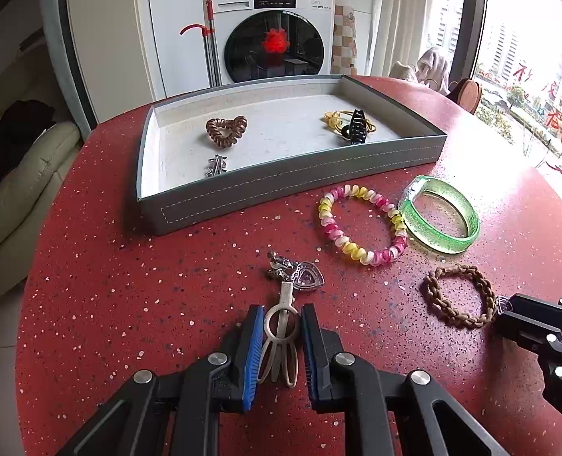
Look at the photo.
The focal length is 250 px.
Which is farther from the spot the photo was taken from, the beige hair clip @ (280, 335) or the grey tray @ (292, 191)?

grey tray

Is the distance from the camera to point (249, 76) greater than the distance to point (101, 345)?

yep

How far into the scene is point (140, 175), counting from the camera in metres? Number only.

0.159

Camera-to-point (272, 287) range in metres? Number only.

0.140

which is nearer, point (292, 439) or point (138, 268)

point (292, 439)

